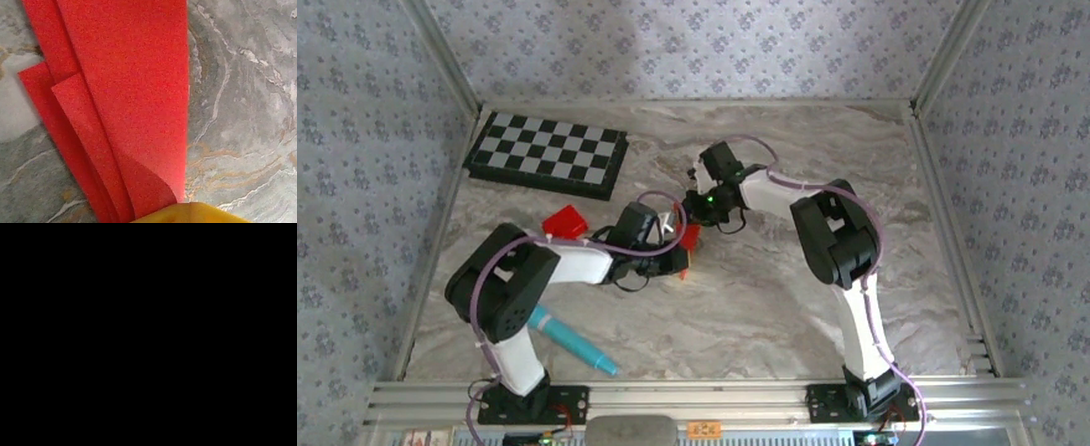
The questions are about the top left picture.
Q1. Of the two, the spot at <222, 140> and the spot at <118, 217>, which one is farther back?
A: the spot at <222, 140>
B: the spot at <118, 217>
A1. A

Q2. What's the distance from my viewpoint to the folded paper seen at <116, 47>?
A: 4.5 cm
B: 13.0 cm
C: 7.6 cm
D: 2.6 cm
A2. C

Q3. Which is the far one, the spot at <41, 47> or the spot at <231, 19>?
A: the spot at <41, 47>
B: the spot at <231, 19>
A3. B

Q4. distance the folded paper seen at <116, 47> and the spot at <104, 26>
A4. 0.5 cm

Q5. Depth-wise, which is further back, the spot at <104, 26> or the spot at <196, 117>?
A: the spot at <196, 117>
B: the spot at <104, 26>
A5. A

